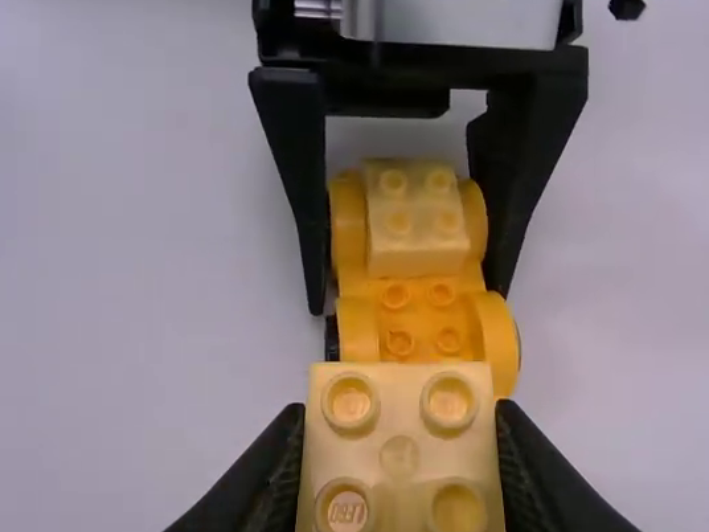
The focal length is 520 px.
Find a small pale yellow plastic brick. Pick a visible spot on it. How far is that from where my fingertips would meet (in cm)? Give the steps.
Where the fingertips would meet: at (403, 433), depth: about 9.5 cm
Small pale yellow plastic brick: at (400, 465), depth: about 8.3 cm
Forward = object depth - fingertip depth = 8.3 - 9.5 = -1.2 cm
Right of the fingertips: about -0.1 cm
Down from the fingertips: about 0.1 cm
Straight-line distance = sqrt(forward^2 + right^2 + down^2) = sqrt((-1.2)^2 + (-0.1)^2 + 0.1^2) = 1.2 cm
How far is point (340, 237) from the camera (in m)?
0.17
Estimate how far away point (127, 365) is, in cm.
16.8
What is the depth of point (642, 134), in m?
0.27
